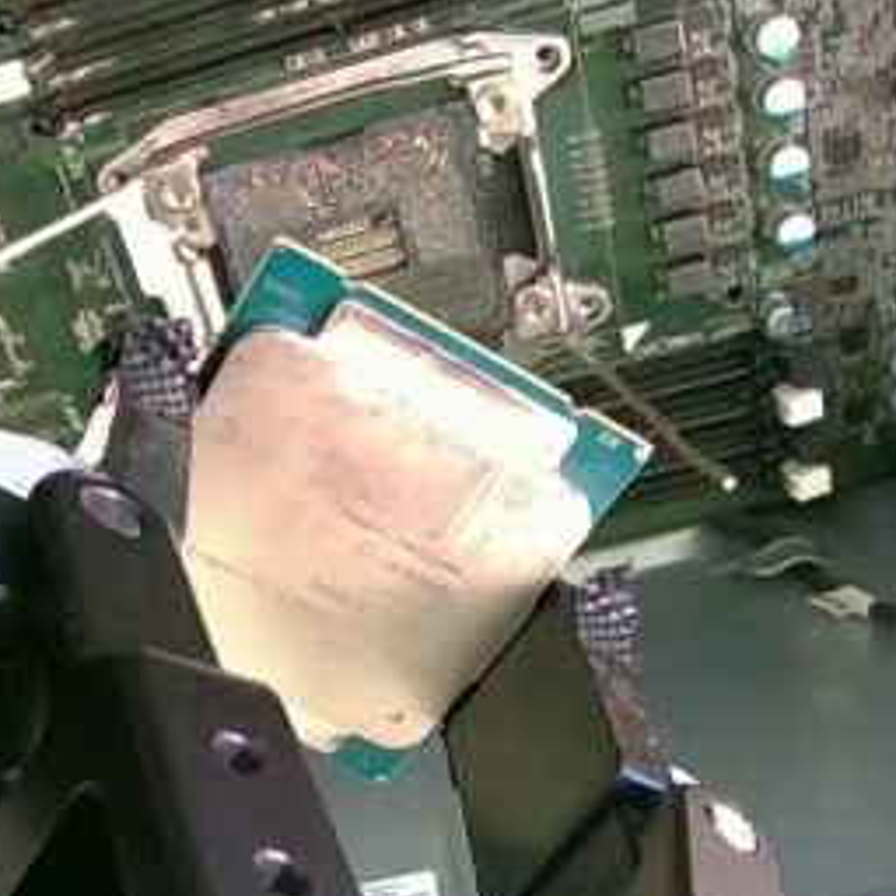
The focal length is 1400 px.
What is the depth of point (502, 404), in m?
0.140
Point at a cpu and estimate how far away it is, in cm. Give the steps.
Location: (376, 519)
Edges: (191, 426), (524, 618)
Size in the image = sqrt((524 - 191)**2 + (618 - 426)**2) = 384 px
True size ~ 4.2 cm
Depth = focal length * true size / size in the image = 1400 * 4.2 / 384 = 15.3 cm
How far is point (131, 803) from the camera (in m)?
0.082
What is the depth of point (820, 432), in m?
0.317
